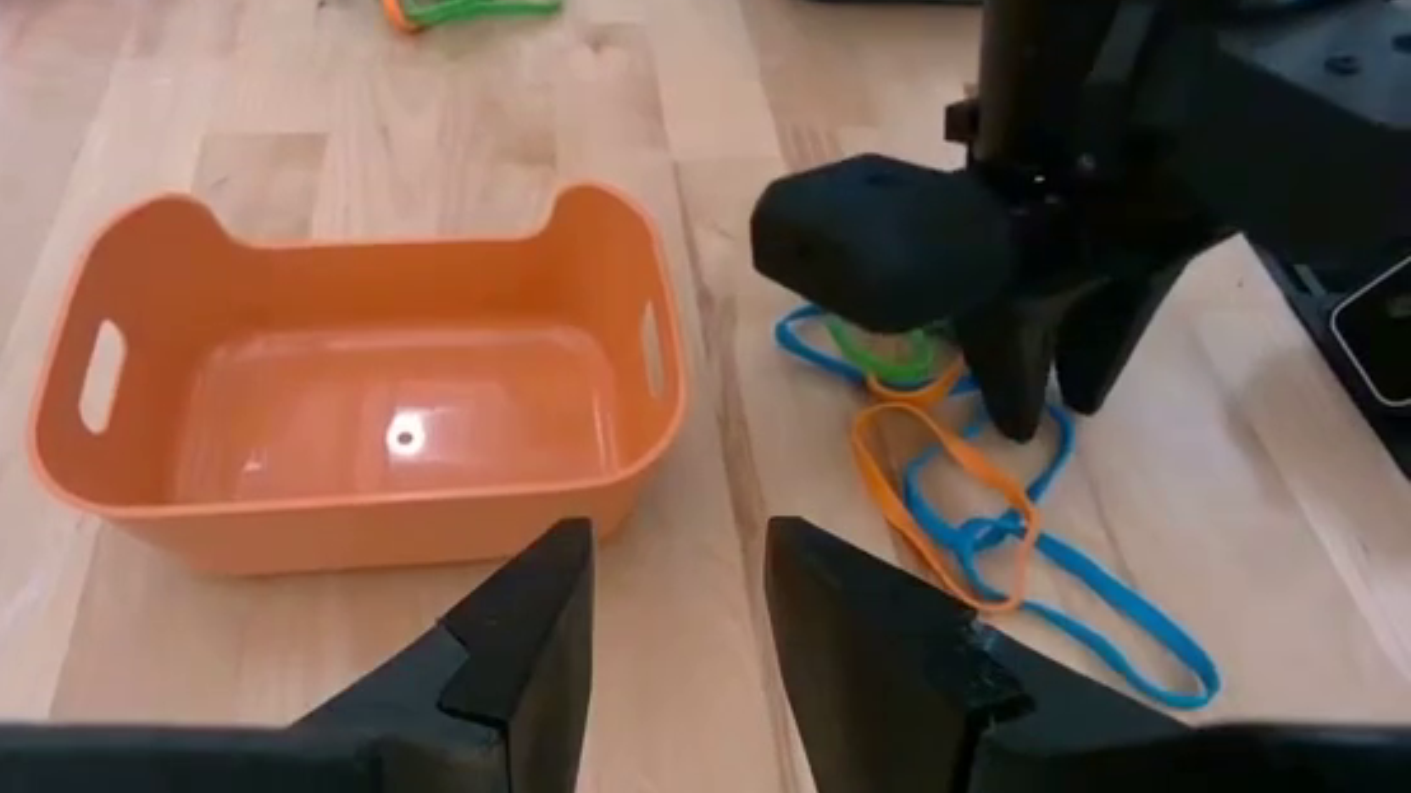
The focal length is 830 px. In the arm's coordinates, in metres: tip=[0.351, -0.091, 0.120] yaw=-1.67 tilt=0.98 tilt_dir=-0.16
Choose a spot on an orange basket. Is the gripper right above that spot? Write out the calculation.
Orange basket: at (397, 400)
Going straight down, the gripper lands at: (605, 785)
Offset right in the image: about -0.068 m
Offset up in the image: about 0.113 m
Image right, in the arm's axes = (cos(yaw), sin(yaw)) = (cos(-1.67), sin(-1.67)) = (-0.099, -0.995)
Image up, in the arm's axes = (-sin(yaw), cos(yaw)) = (0.995, -0.099)
Move = offset right * image right + offset up * image up = -0.068 * (-0.099, -0.995) + 0.113 * (0.995, -0.099) = (0.119, 0.056) m
Target = tip + move = (0.351, -0.091) + (0.119, 0.056) = (0.470, -0.035) m
Distance to move = sqrt(0.119^2 + 0.056^2) = 0.132 m
Lined up (within 0.02 m)? 0.132 >= 0.02, so no
